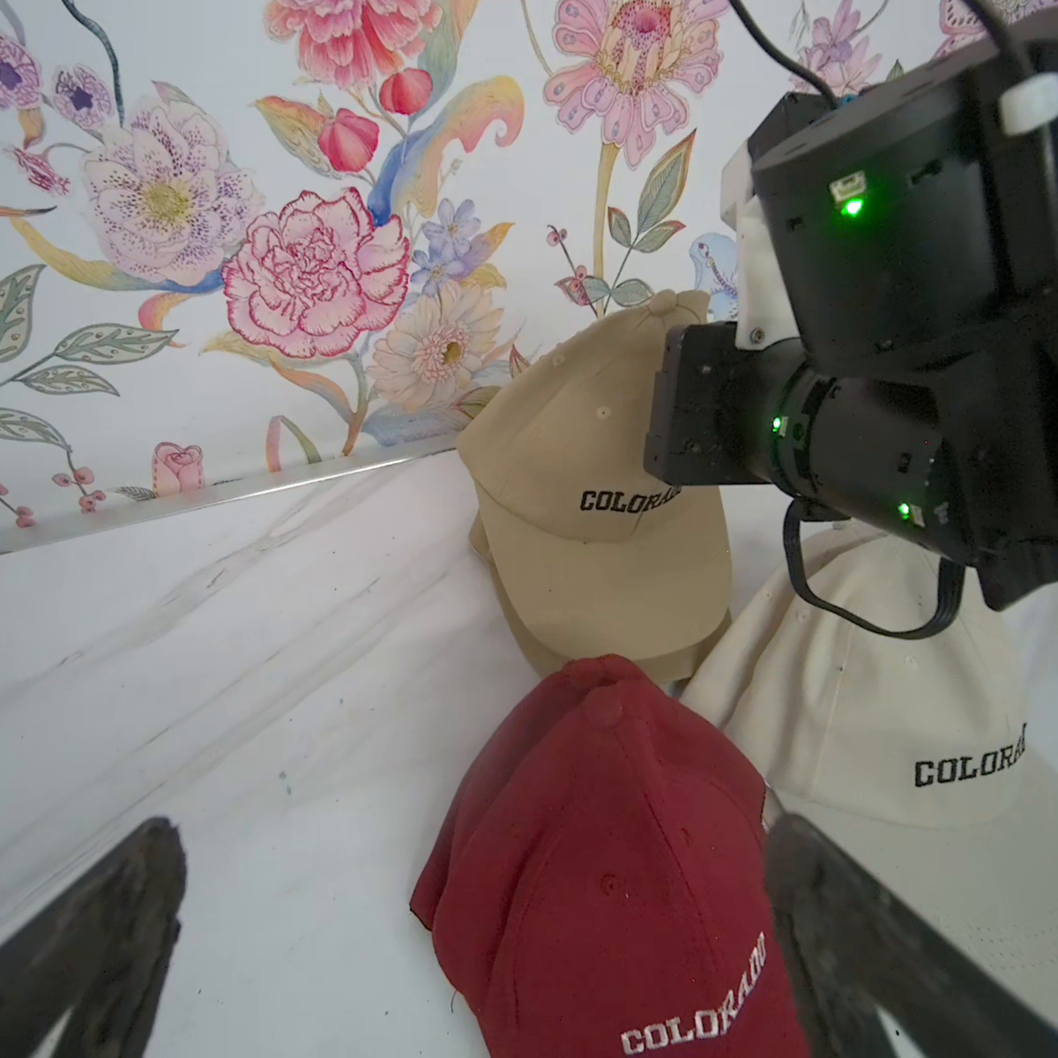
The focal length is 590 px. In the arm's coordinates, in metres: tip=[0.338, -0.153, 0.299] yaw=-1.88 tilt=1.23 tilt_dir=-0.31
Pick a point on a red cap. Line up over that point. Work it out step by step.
Red cap: at (593, 909)
Where the gripper would land: (480, 1027)
Gap right in the picture ≈ 0.047 m
Gap up in the picture ≈ 0.029 m
Picture right, in the arm's axes = (cos(yaw), sin(yaw)) = (cos(-1.88), sin(-1.88)) = (-0.304, -0.953)
Picture up, in the arm's axes = (-sin(yaw), cos(yaw)) = (0.953, -0.304)
Move = gap right × picture right + gap up × picture up = 0.047 × (-0.304, -0.953) + 0.029 × (0.953, -0.304) = (0.013, -0.054) m
New position = tip + move = (0.338, -0.153) + (0.013, -0.054) = (0.351, -0.207) m
Length of the move = √(0.013² + (-0.054)²) = 0.056 m
Lined up before the move (within 0.02 m)? 0.056 ≥ 0.02, so no
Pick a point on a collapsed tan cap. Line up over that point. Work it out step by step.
Collapsed tan cap: at (882, 729)
Where the gripper would land: (480, 1027)
Gap right in the picture ≈ 0.218 m
Gap up in the picture ≈ 0.112 m
Picture right, in the arm's axes = (cos(yaw), sin(yaw)) = (cos(-1.88), sin(-1.88)) = (-0.304, -0.953)
Picture up, in the arm's axes = (-sin(yaw), cos(yaw)) = (0.953, -0.304)
Move = gap right × picture right + gap up × picture up = 0.218 × (-0.304, -0.953) + 0.112 × (0.953, -0.304) = (0.040, -0.242) m
New position = tip + move = (0.338, -0.153) + (0.040, -0.242) = (0.378, -0.395) m
Length of the move = √(0.040² + (-0.242)²) = 0.245 m
Lined up before the move (within 0.02 m)? 0.245 ≥ 0.02, so no
